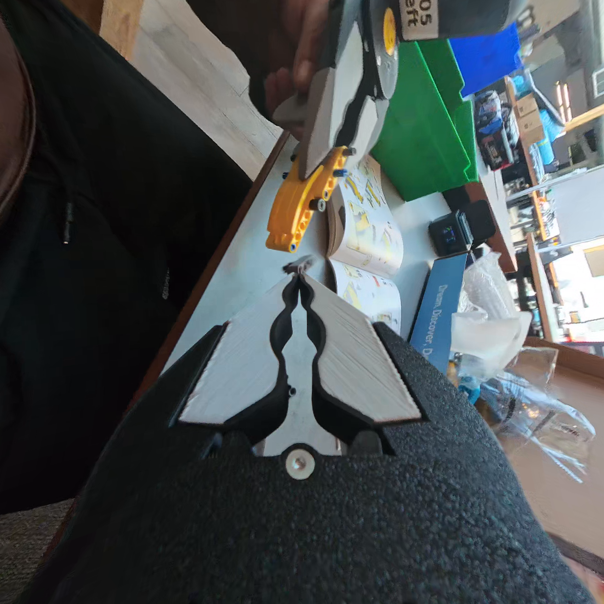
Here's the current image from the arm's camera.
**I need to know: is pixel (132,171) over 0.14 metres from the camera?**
yes

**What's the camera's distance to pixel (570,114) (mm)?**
4251 millimetres

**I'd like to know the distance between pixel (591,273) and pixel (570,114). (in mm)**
2796 millimetres

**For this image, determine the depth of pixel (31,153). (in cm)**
19.4 centimetres

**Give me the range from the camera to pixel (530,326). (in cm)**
164.2 centimetres

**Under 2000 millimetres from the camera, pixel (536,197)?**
no

